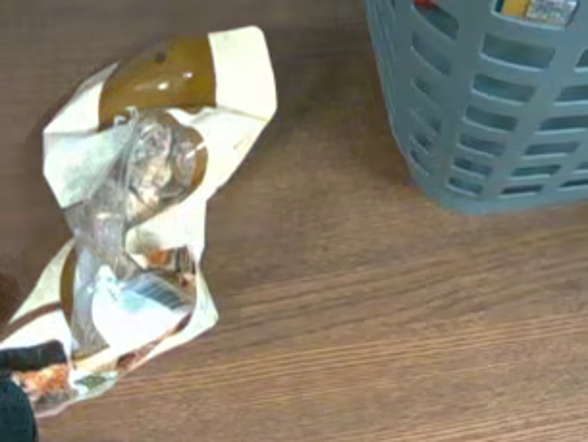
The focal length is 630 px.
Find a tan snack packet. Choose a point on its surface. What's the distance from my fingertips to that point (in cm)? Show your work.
Where the fingertips would meet: pixel (359, 416), depth ≈ 9.5 cm
Tan snack packet: pixel (157, 126), depth ≈ 31.6 cm
Ahead = object depth − fingertip depth = 31.6 − 9.5 = 22.1 cm
Right of the fingertips ≈ -10.4 cm
Down from the fingertips ≈ -6.8 cm
Straight-line distance = √(ahead² + right² + down²) = √(22.1² + (-10.4)² + (-6.8)²) = 25.4 cm
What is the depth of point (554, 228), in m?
0.36
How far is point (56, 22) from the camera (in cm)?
42.1
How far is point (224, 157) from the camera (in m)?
0.33
